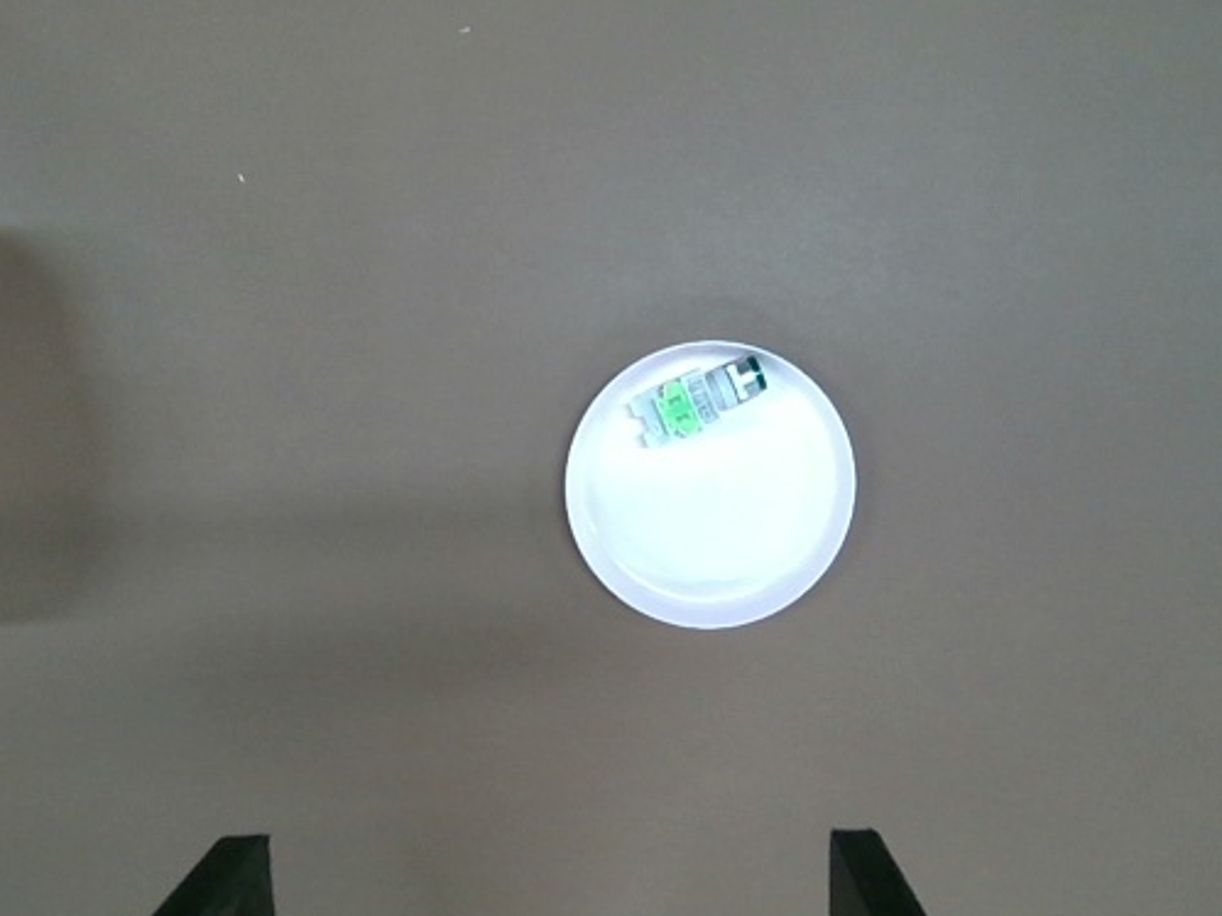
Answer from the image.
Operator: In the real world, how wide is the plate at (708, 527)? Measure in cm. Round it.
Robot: approx. 19 centimeters
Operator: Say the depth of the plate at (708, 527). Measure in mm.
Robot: approx. 621 millimeters
